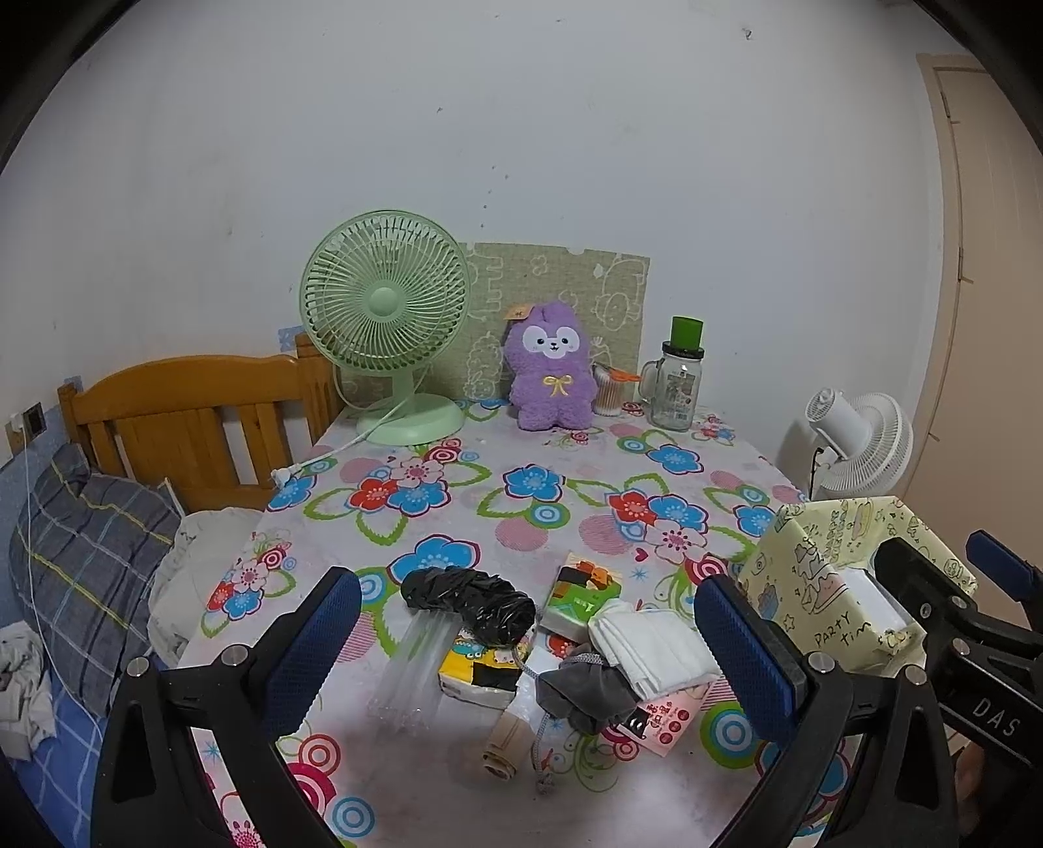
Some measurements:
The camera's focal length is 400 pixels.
[request] The purple plush toy — how wide is it in reality?
(A) 12 centimetres (B) 7 centimetres
[reply] (A)
[request] Is the purple plush toy or is the green fan the farther one from the camera?
(A) the green fan (B) the purple plush toy
[reply] (B)
